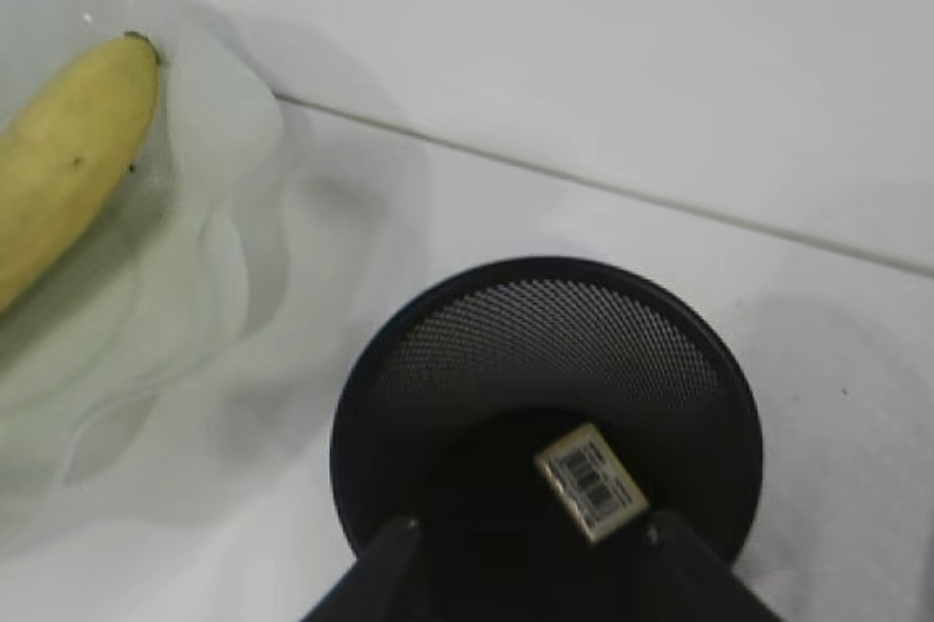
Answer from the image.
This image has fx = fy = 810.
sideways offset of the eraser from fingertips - Right 20 mm
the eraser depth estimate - 245 mm
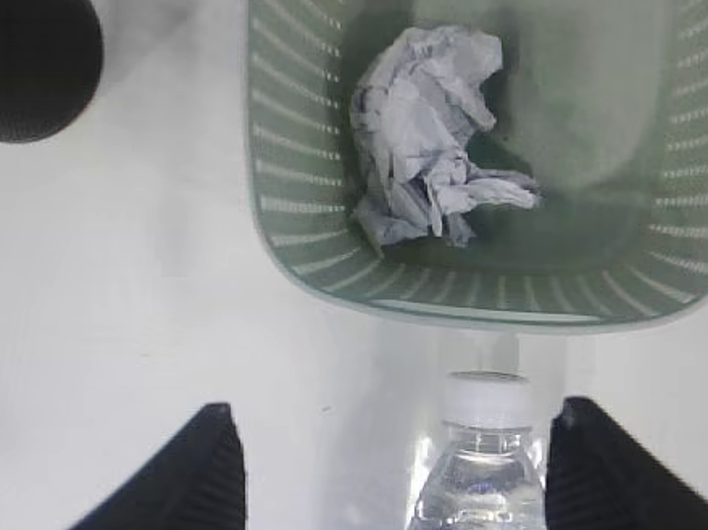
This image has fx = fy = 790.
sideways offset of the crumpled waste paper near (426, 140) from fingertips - Right 16 mm
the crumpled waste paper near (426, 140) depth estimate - 275 mm
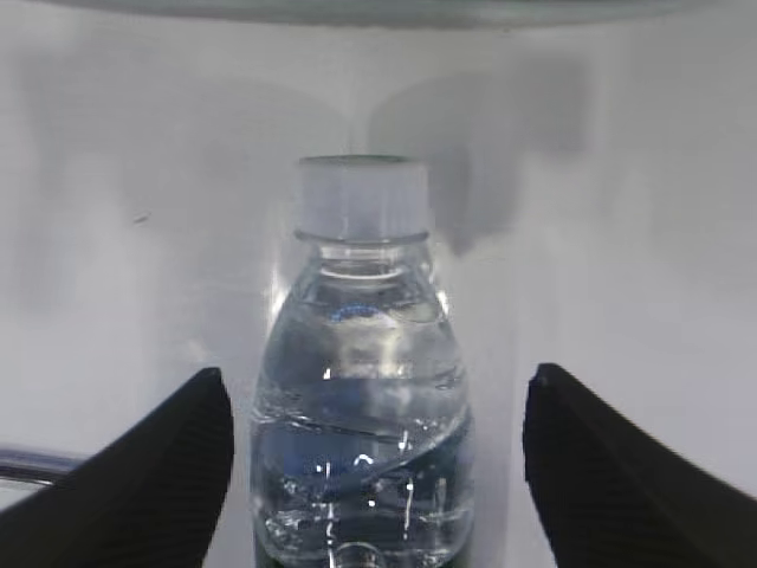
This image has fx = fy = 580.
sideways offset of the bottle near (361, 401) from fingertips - Left 3 mm
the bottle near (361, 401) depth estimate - 135 mm
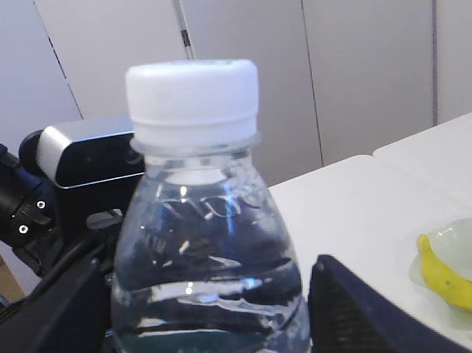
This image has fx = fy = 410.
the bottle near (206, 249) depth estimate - 104 mm
